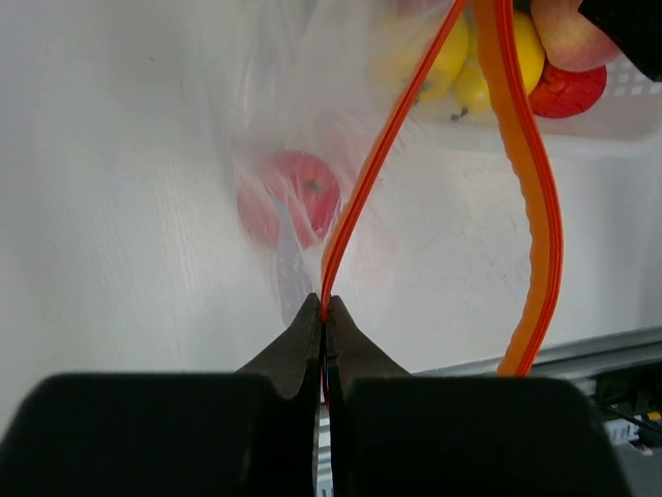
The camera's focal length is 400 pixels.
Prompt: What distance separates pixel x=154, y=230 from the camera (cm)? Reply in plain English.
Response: Pixel x=154, y=230 sits 37.0 centimetres from the camera.

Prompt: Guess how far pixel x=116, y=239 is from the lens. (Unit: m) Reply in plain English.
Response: In this image, the depth of pixel x=116, y=239 is roughly 0.367 metres.

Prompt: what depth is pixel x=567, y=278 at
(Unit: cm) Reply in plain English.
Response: The distance between the lens and pixel x=567, y=278 is 45.5 centimetres.

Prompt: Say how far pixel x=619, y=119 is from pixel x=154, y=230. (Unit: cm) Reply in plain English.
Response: Pixel x=619, y=119 and pixel x=154, y=230 are 41.3 centimetres apart.

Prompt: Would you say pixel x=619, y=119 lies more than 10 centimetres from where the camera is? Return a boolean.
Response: True

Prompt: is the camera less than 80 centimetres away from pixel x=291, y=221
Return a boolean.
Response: True

